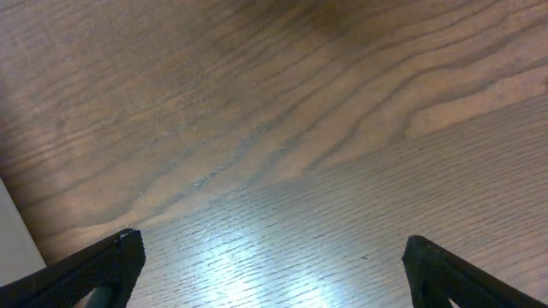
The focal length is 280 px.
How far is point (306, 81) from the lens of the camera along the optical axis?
0.204 metres

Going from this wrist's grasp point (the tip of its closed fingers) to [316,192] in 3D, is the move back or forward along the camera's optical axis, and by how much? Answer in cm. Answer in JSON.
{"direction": "forward", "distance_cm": 12.1}

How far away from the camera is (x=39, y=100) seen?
21.6 centimetres

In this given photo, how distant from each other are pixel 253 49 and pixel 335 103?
0.237 feet

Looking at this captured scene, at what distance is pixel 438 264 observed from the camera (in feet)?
0.247

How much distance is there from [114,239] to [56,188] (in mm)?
190

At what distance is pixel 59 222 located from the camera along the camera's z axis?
0.230m

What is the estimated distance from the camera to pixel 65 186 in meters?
0.225

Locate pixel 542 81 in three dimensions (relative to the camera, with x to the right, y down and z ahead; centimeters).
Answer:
(19.2, -5.0, 19.5)

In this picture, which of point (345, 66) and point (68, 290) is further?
point (345, 66)

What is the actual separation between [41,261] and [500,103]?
0.385m

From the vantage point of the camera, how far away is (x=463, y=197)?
0.690 ft

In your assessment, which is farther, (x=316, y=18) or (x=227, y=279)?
(x=227, y=279)

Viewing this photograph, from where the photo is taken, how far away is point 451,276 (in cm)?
7.0

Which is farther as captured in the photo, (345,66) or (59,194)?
(59,194)

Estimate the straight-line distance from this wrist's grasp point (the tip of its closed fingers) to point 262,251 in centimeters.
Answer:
13.8

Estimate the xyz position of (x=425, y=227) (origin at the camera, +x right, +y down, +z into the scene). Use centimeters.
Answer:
(12.0, 5.8, 21.5)

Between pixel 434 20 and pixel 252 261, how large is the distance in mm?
226

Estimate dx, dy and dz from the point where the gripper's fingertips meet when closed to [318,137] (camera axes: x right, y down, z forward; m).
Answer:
(0.035, -0.047, 0.115)

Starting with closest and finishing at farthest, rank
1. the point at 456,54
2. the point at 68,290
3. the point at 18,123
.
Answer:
1. the point at 68,290
2. the point at 456,54
3. the point at 18,123

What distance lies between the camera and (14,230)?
223 millimetres

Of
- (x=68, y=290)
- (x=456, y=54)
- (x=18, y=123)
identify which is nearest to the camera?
(x=68, y=290)

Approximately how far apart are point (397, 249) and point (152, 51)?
0.243 m

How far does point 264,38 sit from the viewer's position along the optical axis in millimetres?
201

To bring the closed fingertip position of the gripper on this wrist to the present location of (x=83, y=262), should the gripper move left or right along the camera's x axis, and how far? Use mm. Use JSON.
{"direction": "left", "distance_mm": 50}

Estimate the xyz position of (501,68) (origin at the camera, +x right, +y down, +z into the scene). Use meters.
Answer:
(0.163, -0.060, 0.195)

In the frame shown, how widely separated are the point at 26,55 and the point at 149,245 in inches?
6.91
